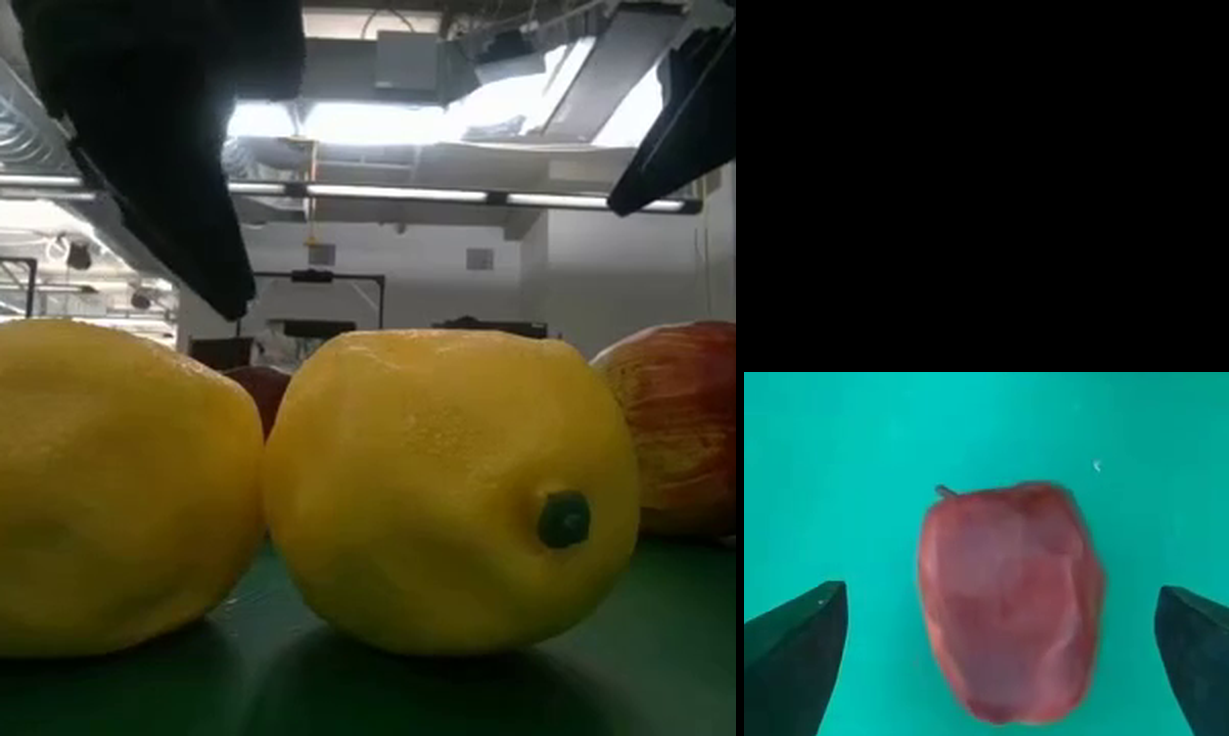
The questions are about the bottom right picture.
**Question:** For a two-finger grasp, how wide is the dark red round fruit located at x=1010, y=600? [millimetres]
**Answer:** Roughly 56 millimetres.

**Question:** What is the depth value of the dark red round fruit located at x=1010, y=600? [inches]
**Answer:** Estimated at 6.0 inches.

